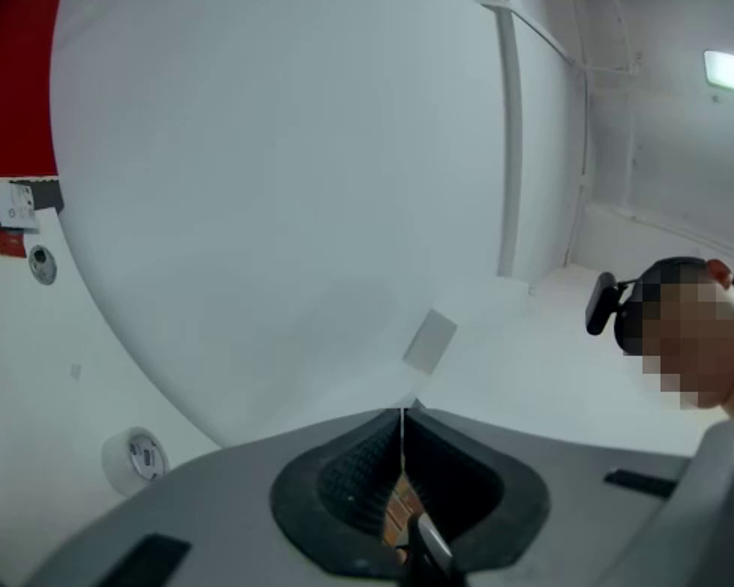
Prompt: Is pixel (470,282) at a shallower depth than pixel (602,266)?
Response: Yes.

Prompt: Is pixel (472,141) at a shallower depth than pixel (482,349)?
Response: Yes.

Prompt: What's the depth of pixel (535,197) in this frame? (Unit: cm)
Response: ~94.7 cm.

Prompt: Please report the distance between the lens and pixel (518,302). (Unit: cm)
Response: ~102.3 cm.

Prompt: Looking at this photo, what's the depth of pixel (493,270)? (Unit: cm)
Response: ~107.1 cm.

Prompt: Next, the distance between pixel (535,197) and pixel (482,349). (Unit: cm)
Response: ~85.1 cm.

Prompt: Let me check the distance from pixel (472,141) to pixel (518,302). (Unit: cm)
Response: ~81.2 cm.

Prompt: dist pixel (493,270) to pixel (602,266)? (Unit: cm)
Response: ~127.3 cm.

